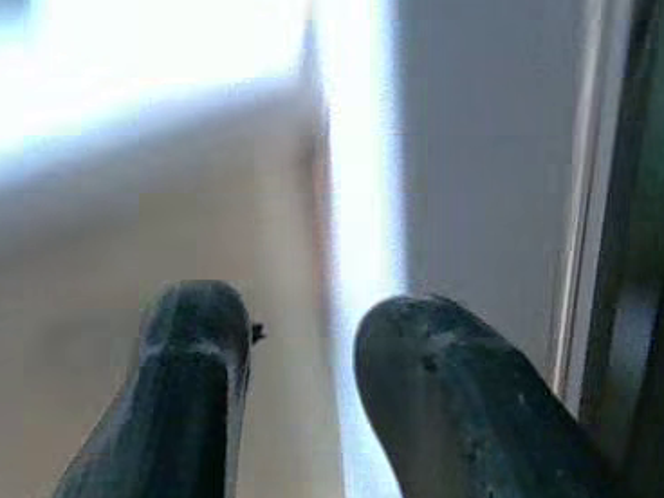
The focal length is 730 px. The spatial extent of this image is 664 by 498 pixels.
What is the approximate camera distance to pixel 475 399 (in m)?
0.07

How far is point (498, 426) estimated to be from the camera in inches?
2.66

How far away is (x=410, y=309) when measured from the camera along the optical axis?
0.10 metres

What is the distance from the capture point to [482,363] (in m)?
0.08
